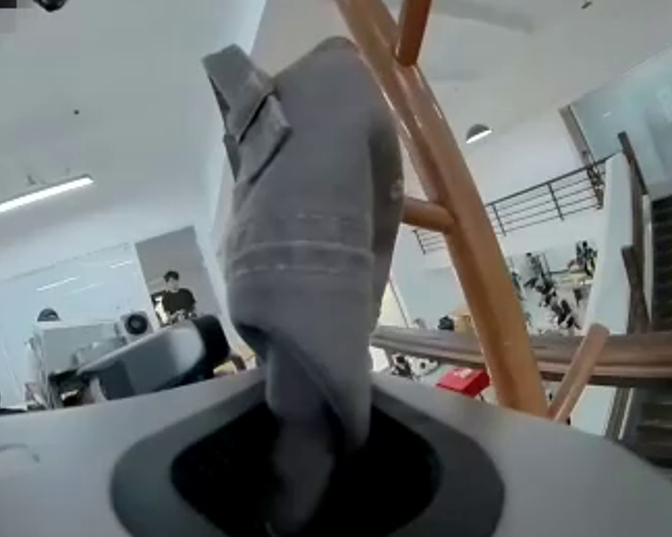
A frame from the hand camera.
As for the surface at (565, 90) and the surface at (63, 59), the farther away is the surface at (565, 90).
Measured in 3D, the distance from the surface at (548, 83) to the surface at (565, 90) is 36 cm.
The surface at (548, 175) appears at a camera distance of 538 cm.
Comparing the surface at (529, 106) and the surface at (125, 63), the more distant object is the surface at (529, 106).
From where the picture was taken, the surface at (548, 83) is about 450 cm away.
